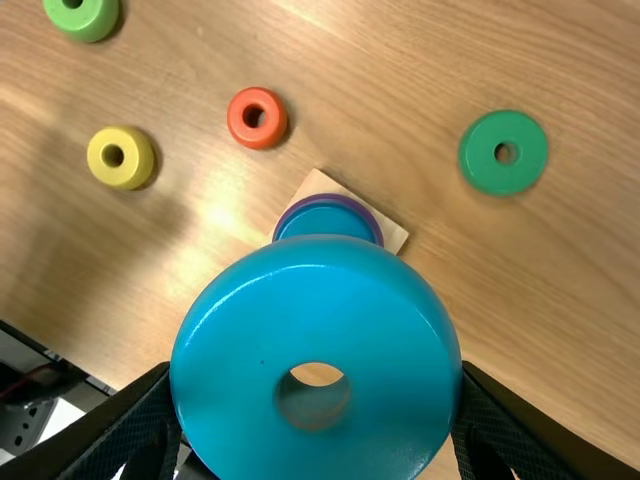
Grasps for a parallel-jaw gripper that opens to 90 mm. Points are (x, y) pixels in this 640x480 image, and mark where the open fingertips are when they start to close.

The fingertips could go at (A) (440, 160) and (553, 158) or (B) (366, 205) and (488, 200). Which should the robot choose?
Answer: A

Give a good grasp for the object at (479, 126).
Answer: [[485, 99], [507, 208]]

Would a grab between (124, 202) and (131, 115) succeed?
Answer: Yes

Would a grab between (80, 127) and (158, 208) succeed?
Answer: Yes

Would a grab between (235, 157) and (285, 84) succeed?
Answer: Yes

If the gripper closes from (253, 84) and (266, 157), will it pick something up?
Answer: Yes

